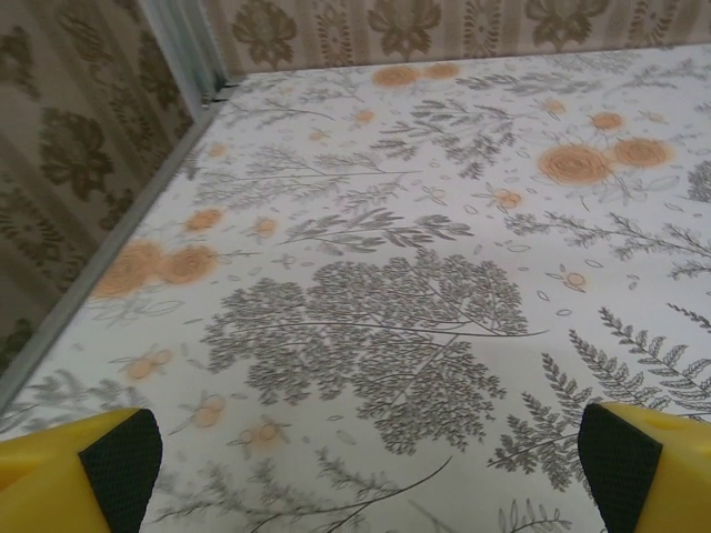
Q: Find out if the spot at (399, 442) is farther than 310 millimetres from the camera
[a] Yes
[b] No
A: [b]
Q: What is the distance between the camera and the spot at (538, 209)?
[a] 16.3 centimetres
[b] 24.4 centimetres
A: [b]
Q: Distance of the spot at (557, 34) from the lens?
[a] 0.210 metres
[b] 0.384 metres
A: [b]
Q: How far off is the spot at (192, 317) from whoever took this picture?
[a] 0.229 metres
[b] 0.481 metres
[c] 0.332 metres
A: [a]
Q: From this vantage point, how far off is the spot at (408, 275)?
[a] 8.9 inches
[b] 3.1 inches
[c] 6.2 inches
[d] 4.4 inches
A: [a]
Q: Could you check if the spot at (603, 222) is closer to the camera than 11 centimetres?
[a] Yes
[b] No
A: [b]
